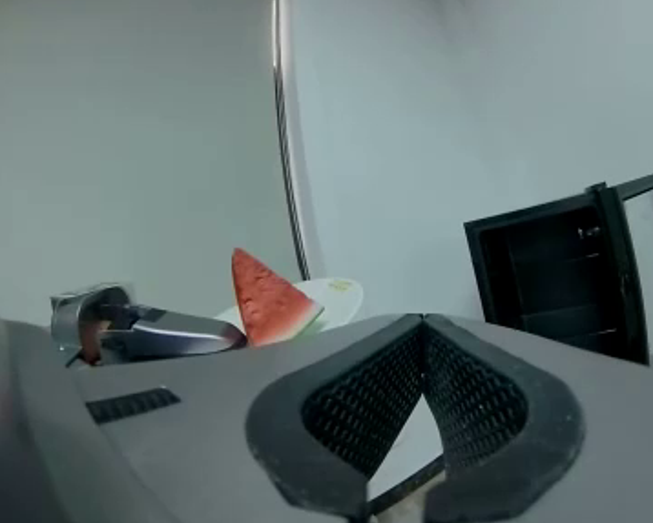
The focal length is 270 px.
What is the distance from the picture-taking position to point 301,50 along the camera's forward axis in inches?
37.23

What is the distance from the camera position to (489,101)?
1.11 metres

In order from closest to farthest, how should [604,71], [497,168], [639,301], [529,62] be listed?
[639,301]
[604,71]
[529,62]
[497,168]

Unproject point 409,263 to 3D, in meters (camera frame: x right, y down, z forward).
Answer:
(0.316, 0.015, 1.054)

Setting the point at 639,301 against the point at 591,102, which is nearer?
the point at 639,301

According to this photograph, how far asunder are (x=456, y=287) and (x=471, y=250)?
0.50 m

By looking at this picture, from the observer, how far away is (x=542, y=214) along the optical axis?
52.1 centimetres

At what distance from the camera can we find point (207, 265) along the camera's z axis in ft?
3.49

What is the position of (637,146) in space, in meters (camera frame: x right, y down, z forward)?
(1.164, -0.378, 0.544)

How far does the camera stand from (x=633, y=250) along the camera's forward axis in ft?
1.16

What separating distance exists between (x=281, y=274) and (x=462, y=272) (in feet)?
2.49

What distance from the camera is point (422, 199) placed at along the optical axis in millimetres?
1088

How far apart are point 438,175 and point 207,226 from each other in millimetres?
976

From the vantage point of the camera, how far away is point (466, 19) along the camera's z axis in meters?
1.05

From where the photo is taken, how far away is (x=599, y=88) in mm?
592

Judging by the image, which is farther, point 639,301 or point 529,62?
point 529,62

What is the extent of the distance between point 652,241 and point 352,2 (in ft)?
5.29
